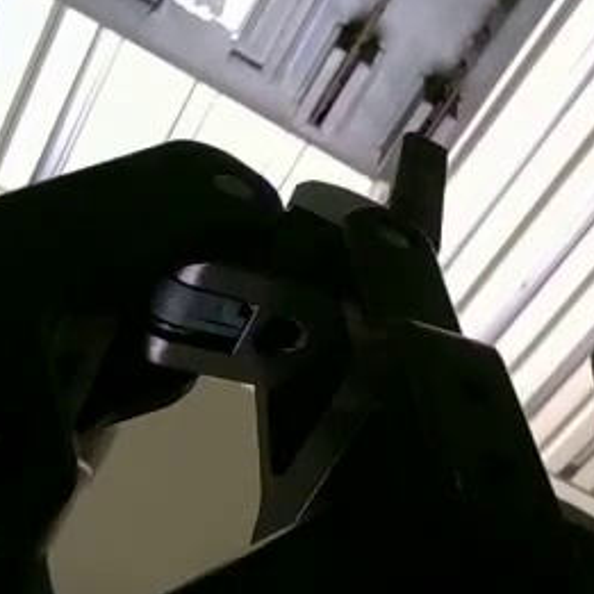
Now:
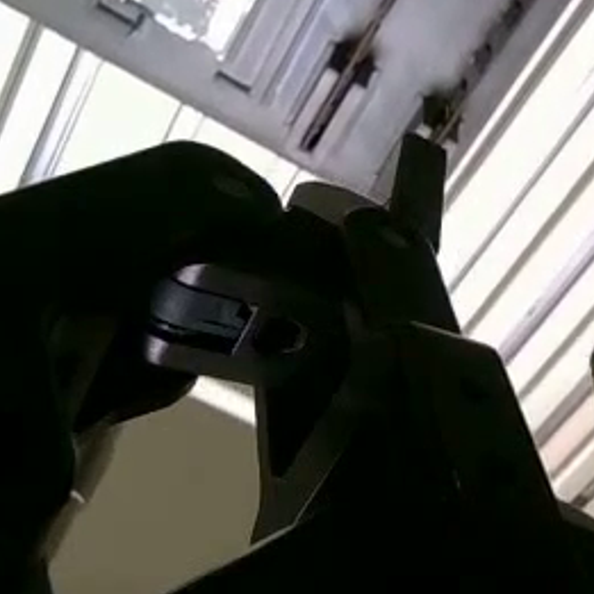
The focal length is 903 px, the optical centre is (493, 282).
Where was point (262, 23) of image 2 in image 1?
[275, 5]
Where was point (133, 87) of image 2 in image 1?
[150, 65]
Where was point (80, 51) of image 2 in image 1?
[102, 29]
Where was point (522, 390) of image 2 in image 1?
[516, 360]
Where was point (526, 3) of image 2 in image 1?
out of view
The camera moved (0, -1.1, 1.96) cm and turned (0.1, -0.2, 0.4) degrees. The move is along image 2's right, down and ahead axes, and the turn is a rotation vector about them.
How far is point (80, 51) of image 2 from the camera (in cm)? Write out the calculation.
In image 1: (102, 29)
Lens distortion: small
With the camera's turn undone = (102, 29) rotated by (-0.1, 0.2, -0.4) degrees = (104, 34)
Parallax in x = 104 - 80 = 24 px
Pixels from centre = 104 - 493 = -389 px
Depth = (focal length * move right - pixels from centre * move ahead) / parallax = (903 * 0 - (-389) * 1.96) / 24 = (0 - (-762.44)) / 24 = 762.44 / 24 = 31.8 cm
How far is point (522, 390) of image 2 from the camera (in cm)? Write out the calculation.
In image 1: (516, 360)
Lens distortion: small
With the camera's turn undone = (516, 360) rotated by (-0.1, 0.2, -0.4) degrees = (520, 361)
Parallax in y = 361 - 390 = -29 px
Pixels from centre = 361 - 282 = 79 px
Depth = (focal length * move down - pixels from centre * move ahead) / parallax = (903 * (-1.1) - 79 * 1.96) / (-29) = (-993.3 - 154.84) / (-29) = -1148.14 / (-29) = 39.6 cm
